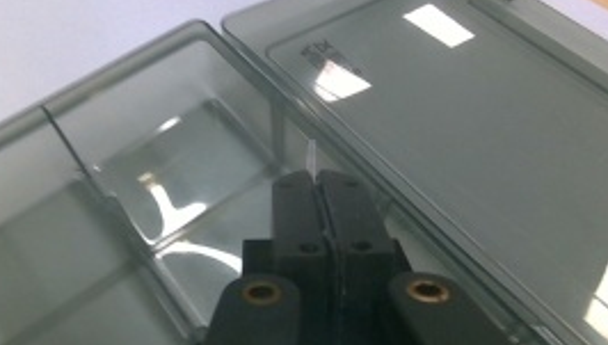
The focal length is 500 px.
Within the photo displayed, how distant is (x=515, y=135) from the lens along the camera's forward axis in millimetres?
202

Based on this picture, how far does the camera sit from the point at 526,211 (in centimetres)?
18.4

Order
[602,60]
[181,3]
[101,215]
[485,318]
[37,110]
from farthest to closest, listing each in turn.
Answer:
[181,3]
[602,60]
[101,215]
[37,110]
[485,318]

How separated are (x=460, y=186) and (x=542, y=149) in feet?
0.125

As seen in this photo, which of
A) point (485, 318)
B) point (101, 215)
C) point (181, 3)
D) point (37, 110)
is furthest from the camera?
point (181, 3)

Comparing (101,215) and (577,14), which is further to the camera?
(577,14)

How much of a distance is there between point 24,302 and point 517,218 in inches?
6.94

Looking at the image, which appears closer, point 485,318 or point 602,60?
point 485,318

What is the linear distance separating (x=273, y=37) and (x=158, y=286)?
12.5 centimetres

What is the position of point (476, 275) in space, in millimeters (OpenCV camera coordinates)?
(47, 28, 138)

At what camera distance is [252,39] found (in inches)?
9.07

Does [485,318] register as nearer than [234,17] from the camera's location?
Yes

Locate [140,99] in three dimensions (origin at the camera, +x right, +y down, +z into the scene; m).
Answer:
(-0.062, -0.028, 0.186)

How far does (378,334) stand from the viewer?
0.253 feet

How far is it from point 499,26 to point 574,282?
4.77 inches

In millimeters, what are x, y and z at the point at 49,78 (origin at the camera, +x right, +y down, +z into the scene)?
(-116, -43, 219)

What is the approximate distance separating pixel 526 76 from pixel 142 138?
0.537ft

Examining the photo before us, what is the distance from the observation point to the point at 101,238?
176 mm

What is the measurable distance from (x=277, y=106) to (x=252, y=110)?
36 mm

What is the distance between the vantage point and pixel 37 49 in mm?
229

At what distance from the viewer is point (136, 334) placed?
0.519 feet

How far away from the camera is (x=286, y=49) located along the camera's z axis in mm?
227

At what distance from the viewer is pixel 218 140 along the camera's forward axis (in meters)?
0.201
